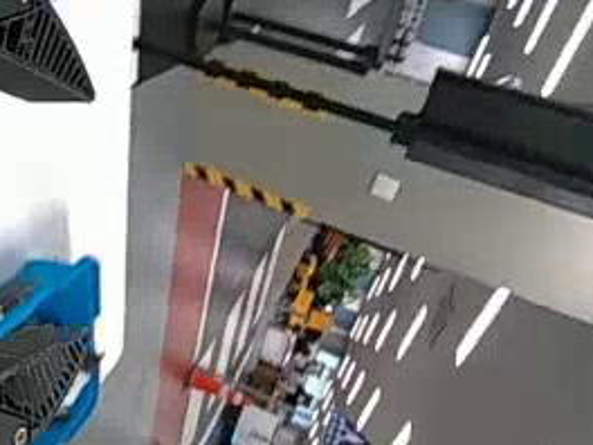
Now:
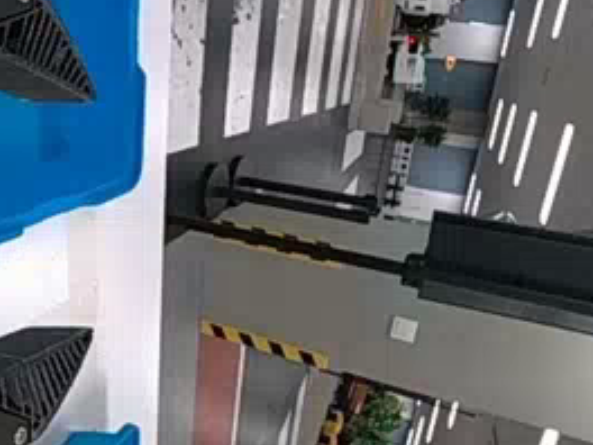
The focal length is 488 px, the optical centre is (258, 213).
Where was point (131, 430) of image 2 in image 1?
[89, 263]
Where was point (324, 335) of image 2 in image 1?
[309, 189]
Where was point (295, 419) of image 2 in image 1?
[271, 260]
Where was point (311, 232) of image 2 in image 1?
[305, 80]
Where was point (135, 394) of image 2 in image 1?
[101, 231]
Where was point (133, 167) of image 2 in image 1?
out of view
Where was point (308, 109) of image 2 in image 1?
out of view
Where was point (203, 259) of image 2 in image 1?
[190, 98]
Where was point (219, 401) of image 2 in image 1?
[198, 239]
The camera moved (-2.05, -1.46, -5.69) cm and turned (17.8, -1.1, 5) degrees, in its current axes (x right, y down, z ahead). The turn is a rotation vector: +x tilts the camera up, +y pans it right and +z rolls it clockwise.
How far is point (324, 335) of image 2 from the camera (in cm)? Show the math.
In image 1: (309, 189)
Lens distortion: small
With the camera's turn undone = (309, 189) rotated by (-17.8, 1.1, -5) degrees = (325, 338)
Disparity in y = 338 - 335 = 3 px, too small to triangulate
Estimated depth: about 271.0 cm
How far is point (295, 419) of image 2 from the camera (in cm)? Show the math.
In image 1: (271, 260)
Lens distortion: small
With the camera's turn undone = (271, 260) rotated by (-17.8, 1.1, -5) degrees = (293, 421)
Disparity in x = 293 - 295 = -2 px, too small to triangulate
Estimated depth: about 698.4 cm
